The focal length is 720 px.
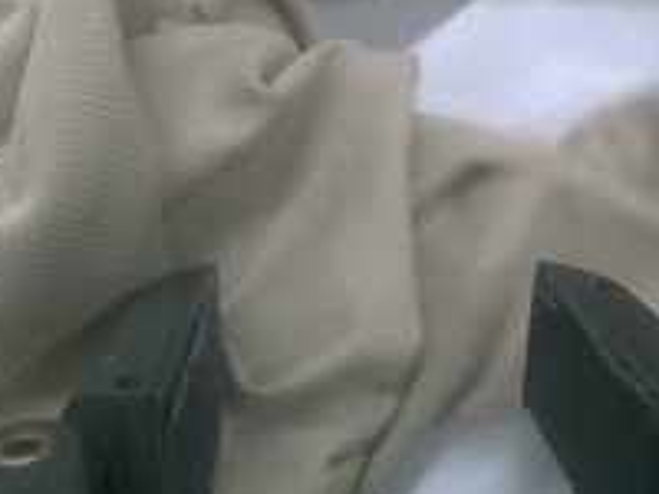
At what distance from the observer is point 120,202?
0.091 meters

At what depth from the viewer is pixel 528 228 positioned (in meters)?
0.134

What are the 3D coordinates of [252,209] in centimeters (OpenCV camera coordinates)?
(-1.3, -0.6, 11.8)

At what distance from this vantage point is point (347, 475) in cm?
9.7

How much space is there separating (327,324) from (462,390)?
0.025m

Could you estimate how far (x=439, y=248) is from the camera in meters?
0.127

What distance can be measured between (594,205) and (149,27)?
8.9 cm

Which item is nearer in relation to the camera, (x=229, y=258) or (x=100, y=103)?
(x=100, y=103)

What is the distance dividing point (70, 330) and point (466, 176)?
0.269 feet

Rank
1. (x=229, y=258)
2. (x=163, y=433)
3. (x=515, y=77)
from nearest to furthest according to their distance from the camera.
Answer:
(x=163, y=433)
(x=229, y=258)
(x=515, y=77)

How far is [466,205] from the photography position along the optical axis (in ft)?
0.456

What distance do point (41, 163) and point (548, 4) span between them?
0.543 feet

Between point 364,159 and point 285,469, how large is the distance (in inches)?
2.26

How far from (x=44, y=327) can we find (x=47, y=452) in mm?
31

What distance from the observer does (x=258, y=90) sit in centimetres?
11.6

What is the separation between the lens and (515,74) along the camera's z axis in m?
0.190

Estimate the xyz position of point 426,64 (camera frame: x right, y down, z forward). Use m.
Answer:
(0.025, -0.047, 0.186)

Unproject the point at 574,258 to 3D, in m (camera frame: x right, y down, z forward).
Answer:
(0.045, 0.002, 0.134)

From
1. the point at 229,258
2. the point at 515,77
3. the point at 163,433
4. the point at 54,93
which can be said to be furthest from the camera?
the point at 515,77

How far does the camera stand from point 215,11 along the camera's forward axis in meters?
0.137

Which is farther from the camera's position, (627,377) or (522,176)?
(522,176)

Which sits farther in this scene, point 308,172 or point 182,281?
point 308,172

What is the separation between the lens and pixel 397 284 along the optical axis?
11.0cm
